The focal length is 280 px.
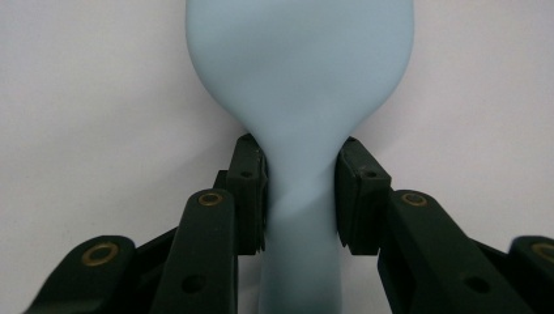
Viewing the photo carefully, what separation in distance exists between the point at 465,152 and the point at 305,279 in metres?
0.09

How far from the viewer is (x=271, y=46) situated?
0.08 metres

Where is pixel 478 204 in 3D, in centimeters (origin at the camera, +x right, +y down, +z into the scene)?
(7.9, 1.9, 11.1)

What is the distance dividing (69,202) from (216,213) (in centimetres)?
7.8

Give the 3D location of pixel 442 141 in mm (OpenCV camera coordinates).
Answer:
(67, -6, 115)

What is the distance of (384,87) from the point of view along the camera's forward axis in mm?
81

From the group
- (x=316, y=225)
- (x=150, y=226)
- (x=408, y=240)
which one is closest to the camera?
(x=408, y=240)

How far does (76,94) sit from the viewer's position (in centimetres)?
11.6

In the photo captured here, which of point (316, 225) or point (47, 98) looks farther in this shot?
point (47, 98)

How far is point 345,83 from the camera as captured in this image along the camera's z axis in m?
0.08

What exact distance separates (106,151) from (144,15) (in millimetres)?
62

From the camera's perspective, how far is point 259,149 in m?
0.09

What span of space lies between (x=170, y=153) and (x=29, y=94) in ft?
0.21

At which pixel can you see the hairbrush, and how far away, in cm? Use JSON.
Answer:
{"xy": [301, 72], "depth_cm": 7.8}

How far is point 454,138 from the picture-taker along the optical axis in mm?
115

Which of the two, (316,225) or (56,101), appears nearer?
(316,225)

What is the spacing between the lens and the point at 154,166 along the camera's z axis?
111 mm

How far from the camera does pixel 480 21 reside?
0.12 metres
